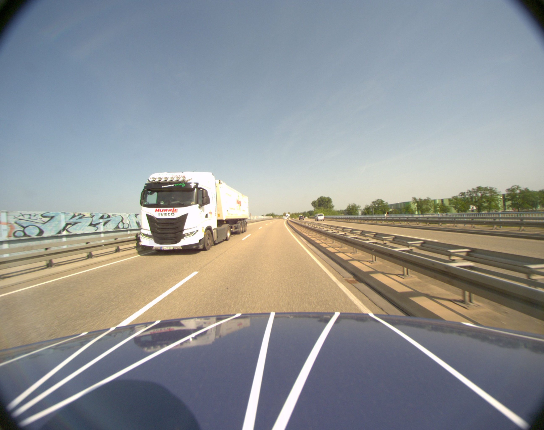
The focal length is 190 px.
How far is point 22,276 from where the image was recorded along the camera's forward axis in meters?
5.99

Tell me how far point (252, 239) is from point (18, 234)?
10717mm

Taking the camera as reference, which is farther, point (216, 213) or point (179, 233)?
point (216, 213)

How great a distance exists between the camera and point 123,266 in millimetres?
6969

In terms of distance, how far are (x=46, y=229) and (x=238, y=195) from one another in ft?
36.2

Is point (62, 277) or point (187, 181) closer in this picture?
point (62, 277)

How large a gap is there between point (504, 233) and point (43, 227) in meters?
23.9

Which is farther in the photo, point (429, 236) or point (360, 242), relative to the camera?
point (429, 236)

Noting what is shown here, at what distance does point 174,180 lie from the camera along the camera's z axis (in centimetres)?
830

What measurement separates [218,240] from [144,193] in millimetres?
4202

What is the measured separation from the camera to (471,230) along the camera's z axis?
43.6 ft

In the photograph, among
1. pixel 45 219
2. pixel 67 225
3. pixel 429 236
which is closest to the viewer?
pixel 45 219

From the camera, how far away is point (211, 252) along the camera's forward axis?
9282mm

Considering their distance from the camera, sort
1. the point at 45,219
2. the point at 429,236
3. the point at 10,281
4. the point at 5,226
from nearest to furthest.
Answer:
the point at 10,281, the point at 5,226, the point at 45,219, the point at 429,236

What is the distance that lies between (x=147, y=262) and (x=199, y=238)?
81.9 inches

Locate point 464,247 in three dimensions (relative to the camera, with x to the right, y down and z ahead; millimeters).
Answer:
(9080, 1428, 9038)

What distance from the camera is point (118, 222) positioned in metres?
12.5

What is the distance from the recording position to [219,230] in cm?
1218

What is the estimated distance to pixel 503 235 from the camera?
1098 cm

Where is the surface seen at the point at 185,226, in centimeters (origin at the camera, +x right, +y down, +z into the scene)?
(-365, 37, 793)

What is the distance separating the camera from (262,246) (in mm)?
10838

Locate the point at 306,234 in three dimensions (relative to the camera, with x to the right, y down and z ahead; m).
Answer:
(2.76, 1.40, 15.72)

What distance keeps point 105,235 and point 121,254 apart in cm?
394
